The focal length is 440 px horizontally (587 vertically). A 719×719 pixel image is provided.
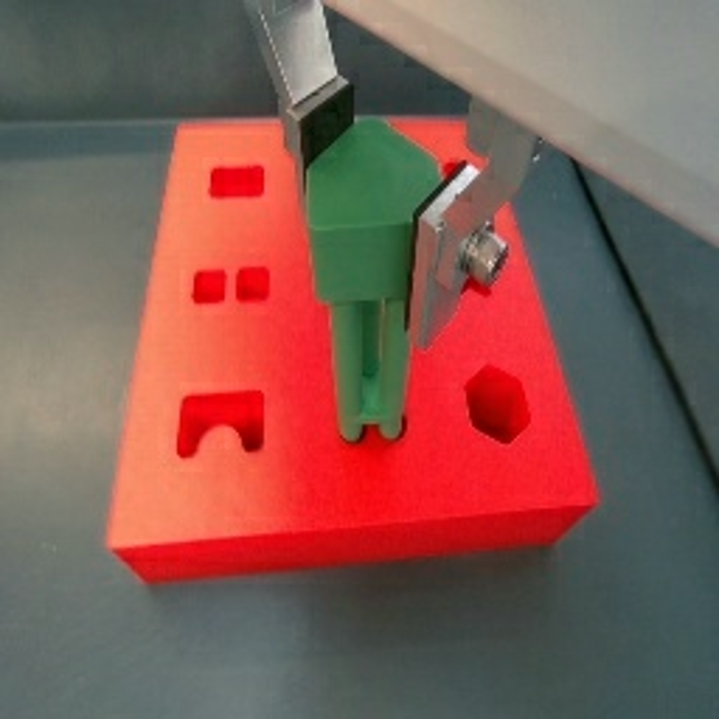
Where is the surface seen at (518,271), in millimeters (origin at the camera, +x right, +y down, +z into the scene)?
(101, -40, 266)

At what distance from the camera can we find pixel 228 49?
0.364m

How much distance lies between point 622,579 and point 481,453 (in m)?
0.106

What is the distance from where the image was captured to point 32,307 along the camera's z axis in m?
0.299

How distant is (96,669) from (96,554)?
1.69 inches

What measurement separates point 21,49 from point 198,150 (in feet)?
0.620

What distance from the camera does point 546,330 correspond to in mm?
248

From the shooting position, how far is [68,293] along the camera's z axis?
1.002 feet

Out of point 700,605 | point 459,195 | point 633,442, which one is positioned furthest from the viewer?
point 633,442

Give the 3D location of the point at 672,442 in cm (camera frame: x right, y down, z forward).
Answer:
(20.5, 4.0, 27.7)

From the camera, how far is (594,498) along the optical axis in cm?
20.7

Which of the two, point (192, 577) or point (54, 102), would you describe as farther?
point (54, 102)

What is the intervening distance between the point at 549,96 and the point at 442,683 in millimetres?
210

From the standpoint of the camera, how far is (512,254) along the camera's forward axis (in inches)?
10.69

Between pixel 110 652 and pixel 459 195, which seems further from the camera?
pixel 110 652

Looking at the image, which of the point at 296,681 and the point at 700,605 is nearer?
the point at 296,681

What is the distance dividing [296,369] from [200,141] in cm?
15.7

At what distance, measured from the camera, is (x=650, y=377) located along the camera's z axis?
298 mm

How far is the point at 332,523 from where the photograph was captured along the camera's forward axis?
0.641 ft

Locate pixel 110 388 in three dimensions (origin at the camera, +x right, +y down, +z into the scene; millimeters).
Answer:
(-152, 14, 274)

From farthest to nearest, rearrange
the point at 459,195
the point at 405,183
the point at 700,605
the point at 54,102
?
the point at 54,102, the point at 700,605, the point at 405,183, the point at 459,195

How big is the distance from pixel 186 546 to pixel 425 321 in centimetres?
13.3

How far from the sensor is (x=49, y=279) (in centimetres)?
31.0
